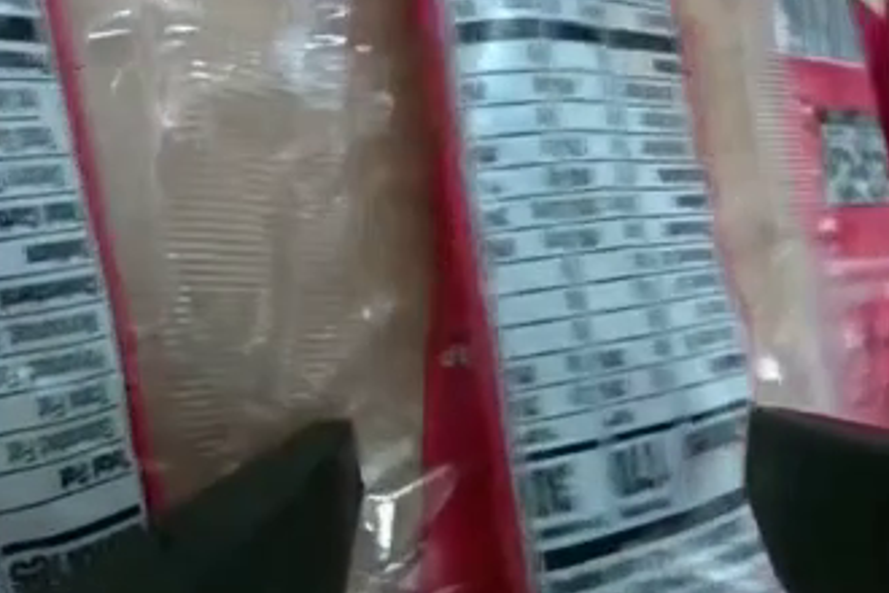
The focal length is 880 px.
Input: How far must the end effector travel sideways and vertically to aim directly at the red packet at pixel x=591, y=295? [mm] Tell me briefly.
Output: That's 7mm right and 17mm up.
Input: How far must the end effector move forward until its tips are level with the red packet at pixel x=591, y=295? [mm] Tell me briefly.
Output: 13mm more.
